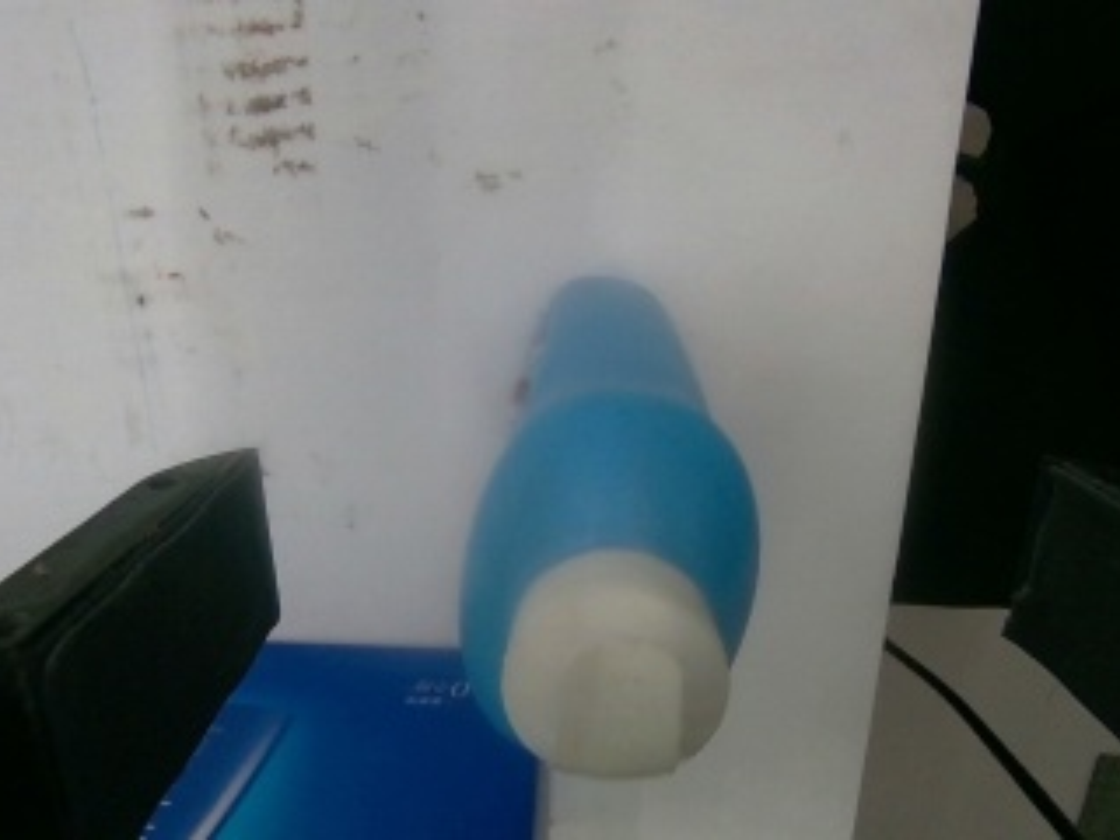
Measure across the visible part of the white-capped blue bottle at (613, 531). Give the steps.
Real size ≈ 4.9 cm
Edge pixels: (482, 497), (756, 568)
Size in pixels = √((756 − 482)² + (568 − 497)²) = 283 px
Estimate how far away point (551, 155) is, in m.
0.263
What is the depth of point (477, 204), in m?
0.269
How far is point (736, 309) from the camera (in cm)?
27.8
